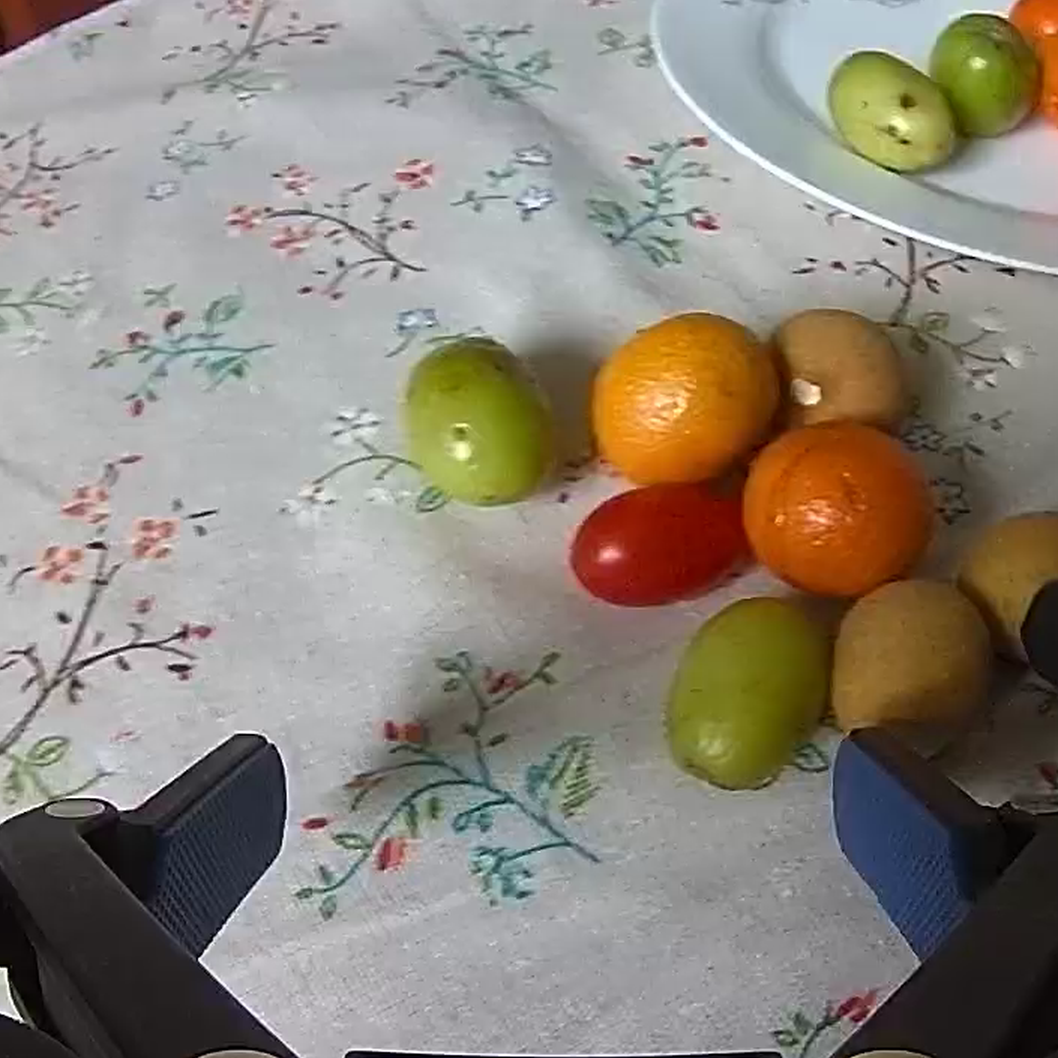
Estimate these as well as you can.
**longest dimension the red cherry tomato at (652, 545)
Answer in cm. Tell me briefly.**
3.0 cm or so.

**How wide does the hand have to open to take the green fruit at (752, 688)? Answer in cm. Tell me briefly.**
It's about 2.3 cm across.

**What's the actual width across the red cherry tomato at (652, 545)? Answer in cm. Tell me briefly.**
Best guess: 2.0 cm.

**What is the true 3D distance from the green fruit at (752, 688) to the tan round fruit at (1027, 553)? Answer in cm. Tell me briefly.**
Roughly 5.3 cm in a straight line.

